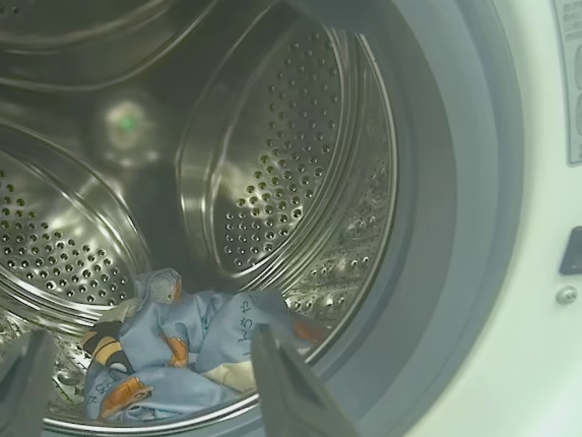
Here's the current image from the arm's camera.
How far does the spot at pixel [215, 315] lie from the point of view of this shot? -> Approximately 40.5cm.
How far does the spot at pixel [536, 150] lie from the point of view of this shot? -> Approximately 21.9cm.
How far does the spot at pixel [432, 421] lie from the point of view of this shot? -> Approximately 26.9cm.
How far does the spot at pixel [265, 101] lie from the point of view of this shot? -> Approximately 50.8cm.
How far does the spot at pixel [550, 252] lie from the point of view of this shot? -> Approximately 24.1cm.
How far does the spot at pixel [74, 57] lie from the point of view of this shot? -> Approximately 41.5cm.
